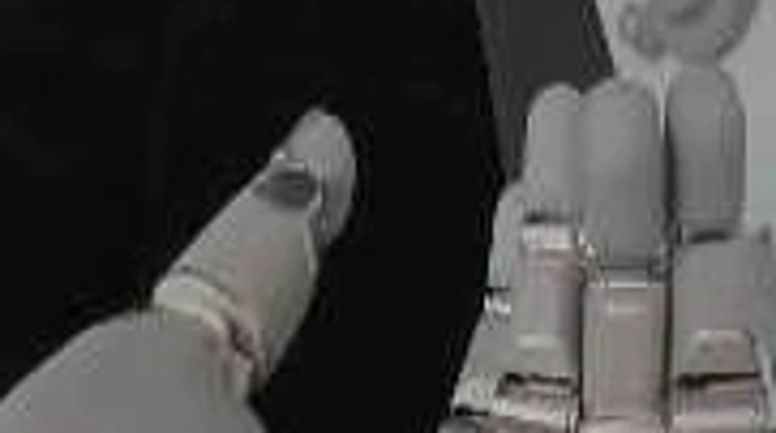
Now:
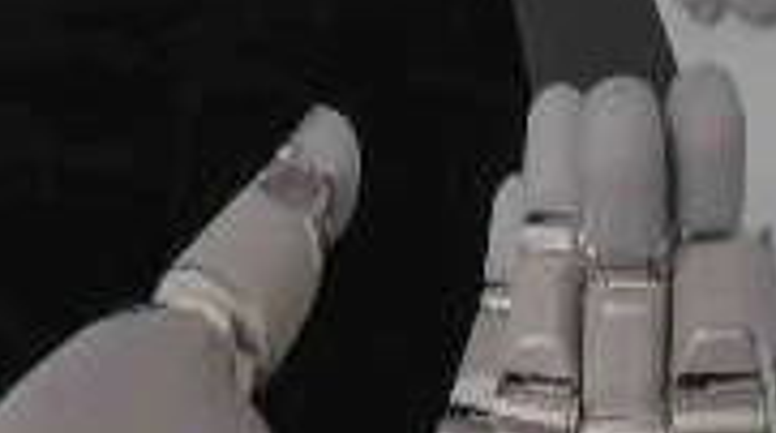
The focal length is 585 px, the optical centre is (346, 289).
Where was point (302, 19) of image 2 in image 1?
[276, 24]
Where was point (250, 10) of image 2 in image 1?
[226, 13]
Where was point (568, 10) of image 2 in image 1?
[529, 34]
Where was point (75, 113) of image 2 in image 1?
[51, 107]
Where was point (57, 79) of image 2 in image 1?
[35, 72]
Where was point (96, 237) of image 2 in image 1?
[70, 230]
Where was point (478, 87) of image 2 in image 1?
[445, 98]
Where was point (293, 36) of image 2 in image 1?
[268, 40]
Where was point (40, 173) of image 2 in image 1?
[16, 165]
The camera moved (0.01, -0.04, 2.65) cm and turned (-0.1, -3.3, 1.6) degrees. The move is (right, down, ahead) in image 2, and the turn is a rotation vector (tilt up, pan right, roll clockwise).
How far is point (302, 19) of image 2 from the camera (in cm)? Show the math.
In image 1: (276, 24)
Lens distortion: too large to triangulate
Estimated depth ≈ 94.2 cm
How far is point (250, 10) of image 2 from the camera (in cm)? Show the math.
In image 1: (226, 13)
Lens distortion: too large to triangulate
Estimated depth ≈ 94.5 cm
